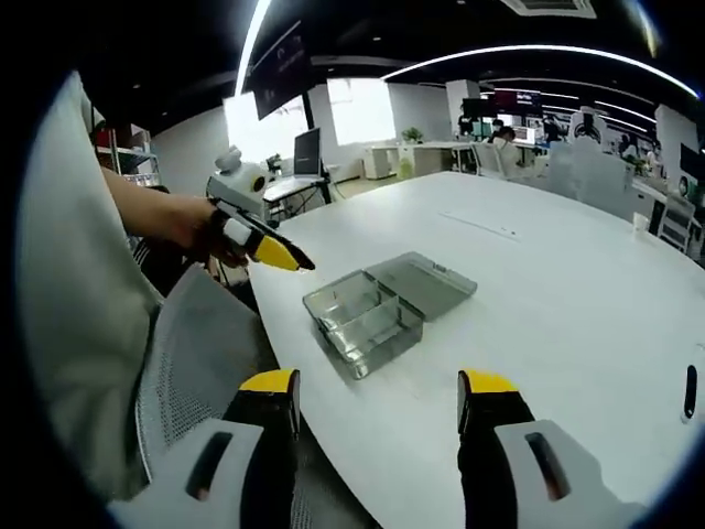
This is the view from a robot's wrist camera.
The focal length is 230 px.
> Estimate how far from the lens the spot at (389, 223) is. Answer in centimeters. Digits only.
69.1
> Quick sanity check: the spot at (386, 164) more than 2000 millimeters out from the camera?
Yes.
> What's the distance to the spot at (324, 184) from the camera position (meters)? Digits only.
1.150
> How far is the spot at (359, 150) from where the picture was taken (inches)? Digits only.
192.4
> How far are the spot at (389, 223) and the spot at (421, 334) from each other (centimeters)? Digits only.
44.9
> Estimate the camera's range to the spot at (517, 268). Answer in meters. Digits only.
0.405
